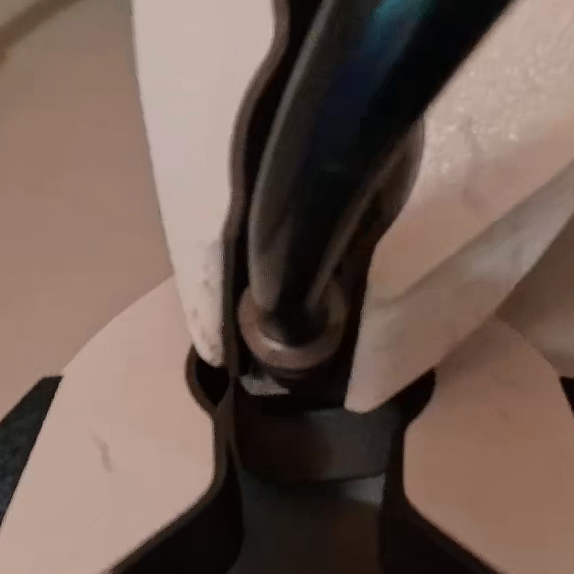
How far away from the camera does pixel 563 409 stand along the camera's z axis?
0.270 feet

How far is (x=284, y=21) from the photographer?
0.230ft

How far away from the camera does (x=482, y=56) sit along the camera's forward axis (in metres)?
0.063

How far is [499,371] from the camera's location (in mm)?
90

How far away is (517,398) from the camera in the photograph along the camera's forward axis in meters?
0.085

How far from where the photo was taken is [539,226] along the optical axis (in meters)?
0.065

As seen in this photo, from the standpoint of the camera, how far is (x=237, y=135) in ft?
0.237
